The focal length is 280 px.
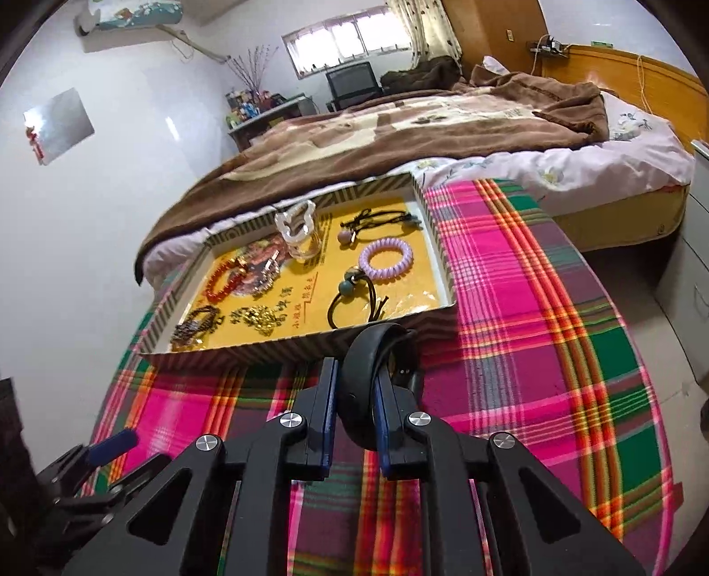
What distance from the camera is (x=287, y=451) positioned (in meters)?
0.065

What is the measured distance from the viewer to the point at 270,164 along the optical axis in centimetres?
84.1

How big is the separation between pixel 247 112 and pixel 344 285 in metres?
2.650

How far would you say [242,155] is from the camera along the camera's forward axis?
964mm

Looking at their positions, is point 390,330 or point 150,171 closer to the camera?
point 390,330

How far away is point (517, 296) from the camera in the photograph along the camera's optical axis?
0.610 feet

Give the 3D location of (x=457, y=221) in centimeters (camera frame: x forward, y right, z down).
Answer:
(27.5, 11.1, -7.2)

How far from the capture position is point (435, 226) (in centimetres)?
21.8

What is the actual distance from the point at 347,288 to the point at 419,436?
6.79 inches

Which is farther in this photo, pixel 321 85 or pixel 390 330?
pixel 321 85

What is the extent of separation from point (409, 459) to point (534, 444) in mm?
108

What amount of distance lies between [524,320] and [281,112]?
8.710ft

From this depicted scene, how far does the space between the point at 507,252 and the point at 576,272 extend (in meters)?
0.069

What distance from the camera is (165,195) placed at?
1408mm

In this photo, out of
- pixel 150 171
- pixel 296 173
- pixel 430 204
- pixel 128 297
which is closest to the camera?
pixel 430 204

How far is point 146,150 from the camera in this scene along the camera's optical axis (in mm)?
1213

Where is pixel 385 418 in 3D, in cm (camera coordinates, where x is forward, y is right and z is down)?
(7.7, 1.0, 4.0)

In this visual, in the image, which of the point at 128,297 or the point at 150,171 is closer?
the point at 128,297

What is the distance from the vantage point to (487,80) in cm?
123.2

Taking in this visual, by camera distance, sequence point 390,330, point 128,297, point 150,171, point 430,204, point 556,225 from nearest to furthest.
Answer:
point 390,330 → point 556,225 → point 430,204 → point 128,297 → point 150,171

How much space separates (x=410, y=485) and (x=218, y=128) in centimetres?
267.5

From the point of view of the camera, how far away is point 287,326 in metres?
0.236

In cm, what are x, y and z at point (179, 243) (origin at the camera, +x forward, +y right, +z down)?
(63.5, -47.4, -12.6)
